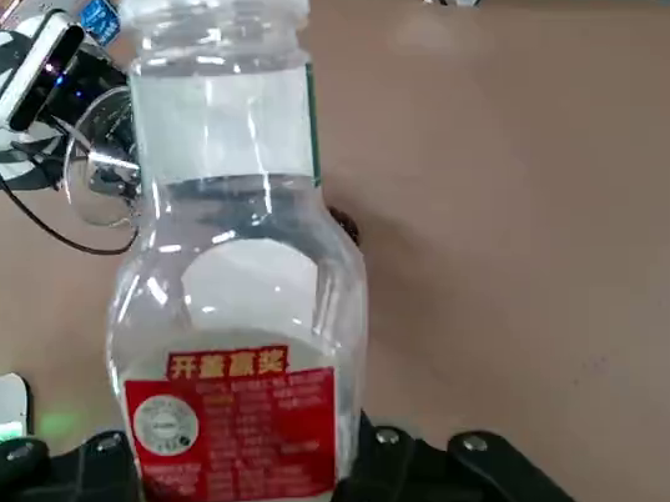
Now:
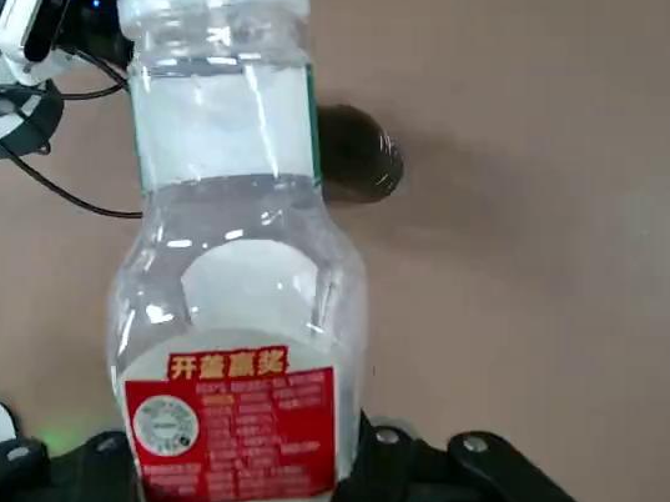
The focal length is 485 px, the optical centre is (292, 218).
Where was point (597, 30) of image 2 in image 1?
[552, 154]
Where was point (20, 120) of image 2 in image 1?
[33, 166]
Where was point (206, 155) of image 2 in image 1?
moved
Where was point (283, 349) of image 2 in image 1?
moved
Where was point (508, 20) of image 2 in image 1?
[476, 131]
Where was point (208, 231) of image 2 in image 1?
moved
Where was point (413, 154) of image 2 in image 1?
[372, 238]
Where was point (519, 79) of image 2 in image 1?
[475, 187]
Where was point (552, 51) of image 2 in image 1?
[508, 166]
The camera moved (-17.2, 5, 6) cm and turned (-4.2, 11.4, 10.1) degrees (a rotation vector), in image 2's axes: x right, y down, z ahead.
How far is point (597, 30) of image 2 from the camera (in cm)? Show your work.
In image 1: (552, 154)
Lens distortion: small
With the camera's turn undone = (552, 154) rotated by (4.2, -11.4, -10.1) degrees = (425, 90)
Disparity in x = 425 - 597 = -172 px
Pixels from centre = 425 - 292 = 133 px
Depth = (focal length * move right - pixels from centre * move ahead) / disparity = (485 * (-17.2) - 133 * 6) / (-172) = (-8342 - 798) / (-172) = -9140 / (-172) = 53.1 cm
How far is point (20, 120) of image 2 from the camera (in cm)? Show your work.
In image 1: (33, 166)
Lens distortion: small
With the camera's turn undone = (33, 166) rotated by (4.2, -11.4, -10.1) degrees = (-120, 183)
Disparity in x = -120 - 20 = -140 px
Pixels from centre = -120 - 292 = -412 px
Depth = (focal length * move right - pixels from centre * move ahead) / disparity = (485 * (-17.2) - (-412) * 6) / (-140) = (-8342 - (-2472)) / (-140) = -5870 / (-140) = 41.9 cm
